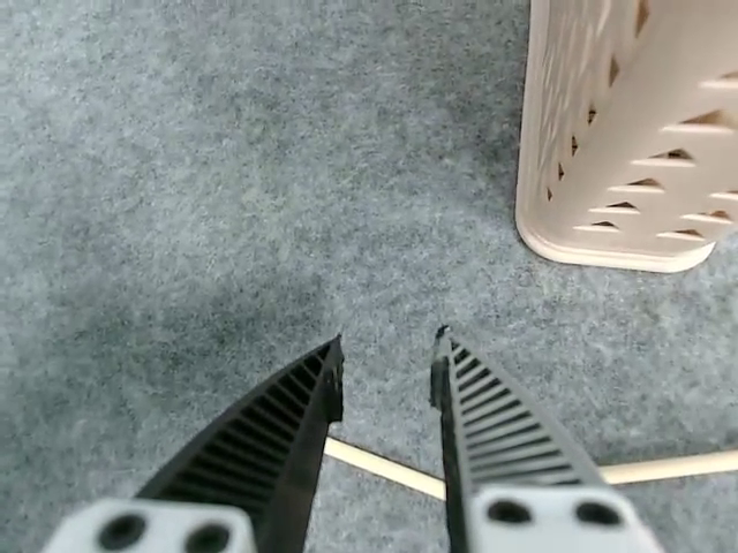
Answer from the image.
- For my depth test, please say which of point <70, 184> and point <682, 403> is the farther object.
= point <70, 184>
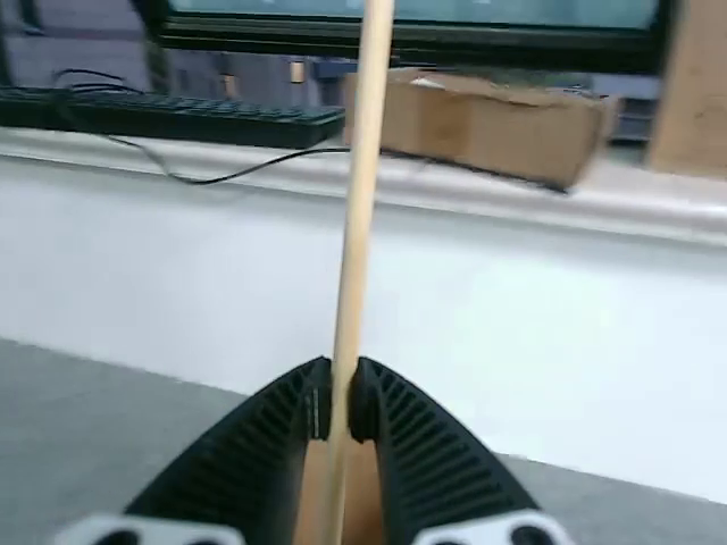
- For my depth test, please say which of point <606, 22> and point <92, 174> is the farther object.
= point <606, 22>
